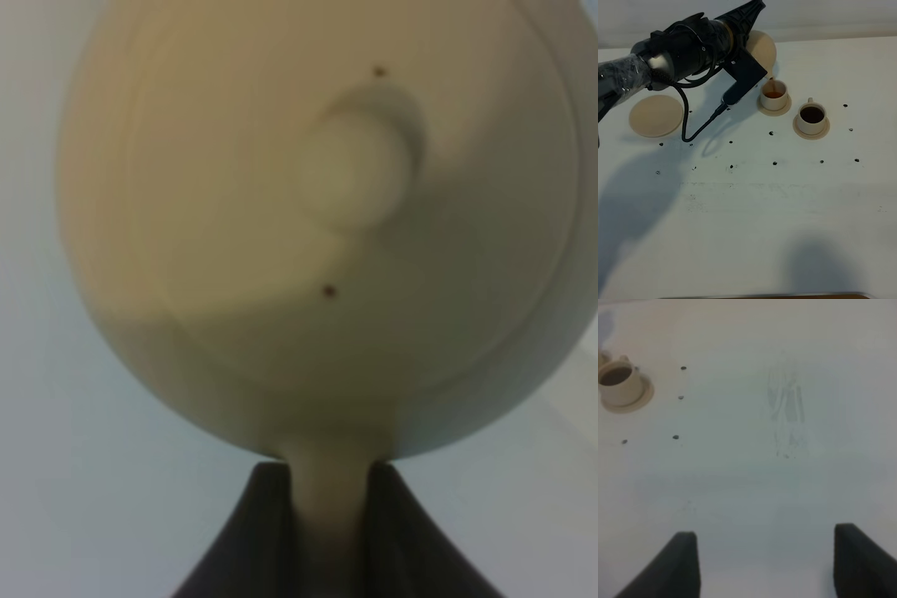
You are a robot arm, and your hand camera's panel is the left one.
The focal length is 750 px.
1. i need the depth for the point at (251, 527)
Estimated at 9.8 cm.
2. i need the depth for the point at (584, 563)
Estimated at 31.5 cm.
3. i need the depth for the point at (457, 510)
Estimated at 31.2 cm.
